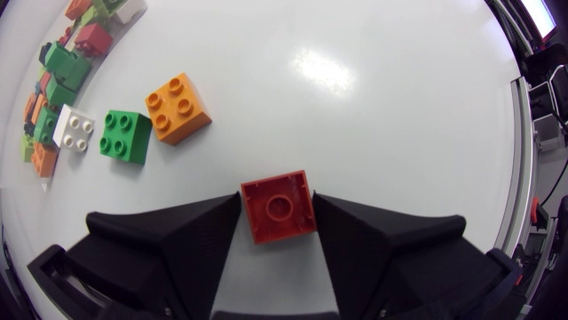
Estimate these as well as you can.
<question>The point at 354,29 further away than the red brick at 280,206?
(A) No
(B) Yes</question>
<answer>B</answer>
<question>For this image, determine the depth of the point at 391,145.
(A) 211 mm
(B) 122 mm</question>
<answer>B</answer>
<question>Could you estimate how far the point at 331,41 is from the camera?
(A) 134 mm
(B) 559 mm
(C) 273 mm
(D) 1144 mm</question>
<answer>A</answer>
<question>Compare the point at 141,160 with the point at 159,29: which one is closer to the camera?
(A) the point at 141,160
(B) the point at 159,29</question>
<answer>A</answer>
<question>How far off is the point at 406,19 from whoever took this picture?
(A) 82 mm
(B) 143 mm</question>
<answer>B</answer>
